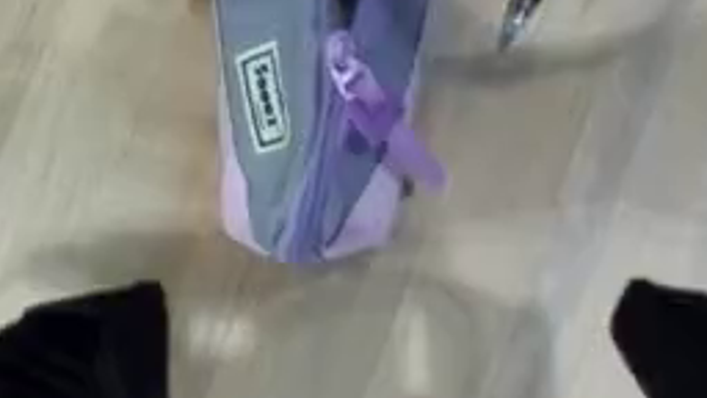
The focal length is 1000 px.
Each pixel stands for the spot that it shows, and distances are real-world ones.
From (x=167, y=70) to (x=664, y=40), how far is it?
21.1cm

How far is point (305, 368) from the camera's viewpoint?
1.388ft

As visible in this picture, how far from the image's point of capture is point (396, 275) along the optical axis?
0.433 meters

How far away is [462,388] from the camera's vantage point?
43.0 cm

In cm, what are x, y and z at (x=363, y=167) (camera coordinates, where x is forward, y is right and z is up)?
(37.6, 0.3, 1.2)

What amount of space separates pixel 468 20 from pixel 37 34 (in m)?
0.187

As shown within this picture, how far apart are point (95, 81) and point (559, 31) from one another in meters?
0.200

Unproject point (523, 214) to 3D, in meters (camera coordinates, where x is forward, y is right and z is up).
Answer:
(0.443, 0.069, -0.007)

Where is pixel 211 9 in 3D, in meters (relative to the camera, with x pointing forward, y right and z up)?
(0.439, -0.062, 0.083)

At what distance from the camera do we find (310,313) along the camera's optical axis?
426mm

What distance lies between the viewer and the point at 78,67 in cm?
42.9

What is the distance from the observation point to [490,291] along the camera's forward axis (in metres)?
0.437

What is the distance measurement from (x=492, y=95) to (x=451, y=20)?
37mm

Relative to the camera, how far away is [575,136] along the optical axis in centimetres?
45.0

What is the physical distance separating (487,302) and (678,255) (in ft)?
0.263

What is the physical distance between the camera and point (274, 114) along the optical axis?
371 millimetres

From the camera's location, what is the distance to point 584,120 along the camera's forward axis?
0.451 meters
